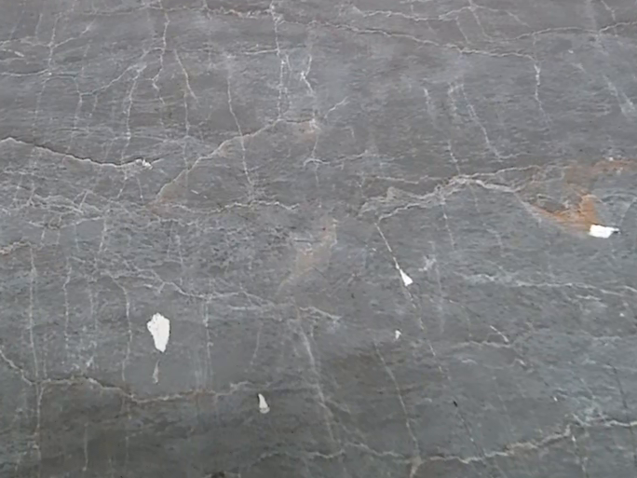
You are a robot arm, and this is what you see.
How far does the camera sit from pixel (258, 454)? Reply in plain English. 163 mm or so.
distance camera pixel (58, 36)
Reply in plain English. Around 235 mm.
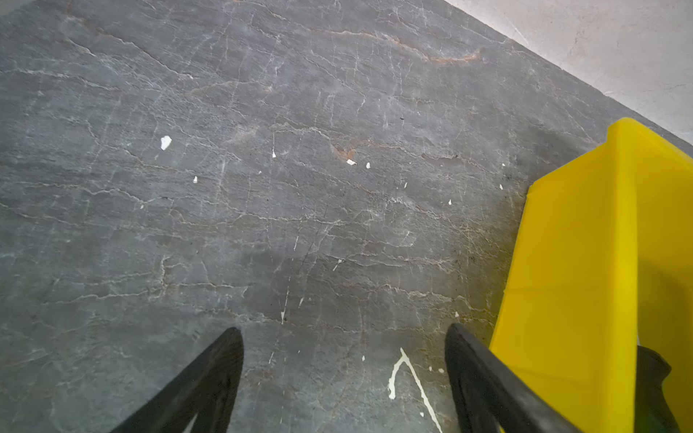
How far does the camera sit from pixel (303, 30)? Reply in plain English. 231 mm or so.
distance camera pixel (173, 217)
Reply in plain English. Around 152 mm.
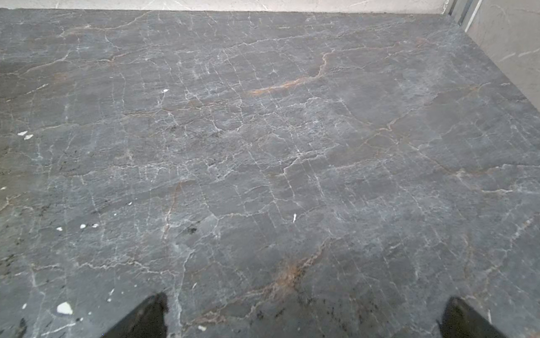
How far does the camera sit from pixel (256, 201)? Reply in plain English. 210 mm or so.
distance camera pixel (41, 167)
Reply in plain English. Around 236 mm.
